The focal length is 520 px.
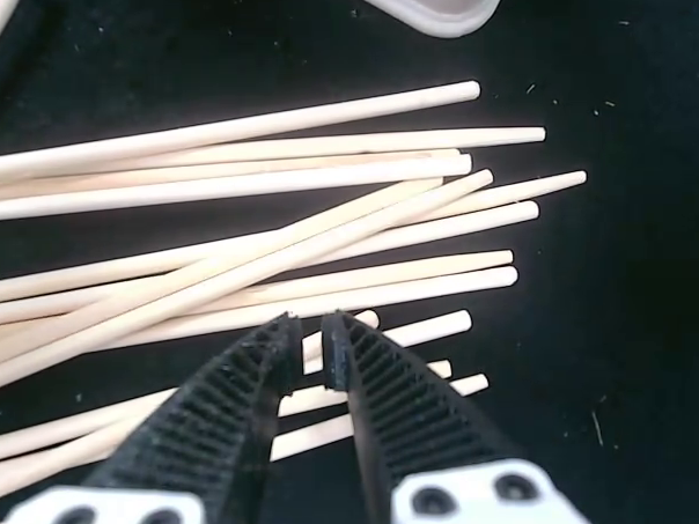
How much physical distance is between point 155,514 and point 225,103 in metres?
0.126

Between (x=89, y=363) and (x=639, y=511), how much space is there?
0.547ft

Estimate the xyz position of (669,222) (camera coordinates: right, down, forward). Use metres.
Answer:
(0.104, -0.013, 0.168)

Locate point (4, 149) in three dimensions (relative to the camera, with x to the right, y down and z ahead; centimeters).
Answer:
(-10.4, -3.4, 16.0)

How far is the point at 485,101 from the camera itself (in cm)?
17.1

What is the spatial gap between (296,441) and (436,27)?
0.457 ft

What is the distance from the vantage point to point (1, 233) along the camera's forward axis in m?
0.155

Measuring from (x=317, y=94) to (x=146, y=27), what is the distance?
0.192ft

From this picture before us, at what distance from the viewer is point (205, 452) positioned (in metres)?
0.087

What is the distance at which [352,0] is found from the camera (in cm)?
17.4

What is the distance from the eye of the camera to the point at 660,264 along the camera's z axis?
16.6cm

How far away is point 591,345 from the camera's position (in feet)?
0.525

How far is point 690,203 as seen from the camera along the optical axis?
0.169m

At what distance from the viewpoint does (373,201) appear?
0.163 metres

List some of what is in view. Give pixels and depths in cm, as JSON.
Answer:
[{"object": "chopsticks", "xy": [325, 242], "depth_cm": 15.9}]
